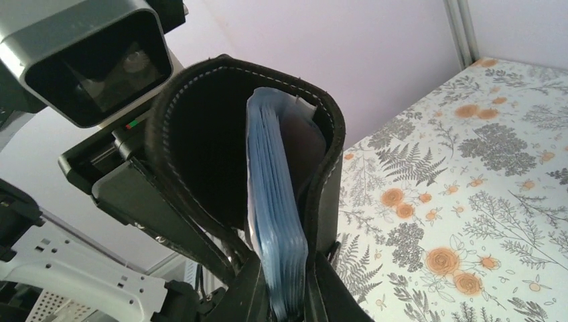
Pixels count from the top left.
The 3D distance between the surface at 501,137 and the surface at 50,303 comes to 121 cm.
Between the surface at 44,270 and the surface at 475,182, the distance is 61 cm.
Measured from the camera, the surface at 283,200 is 7 cm away.
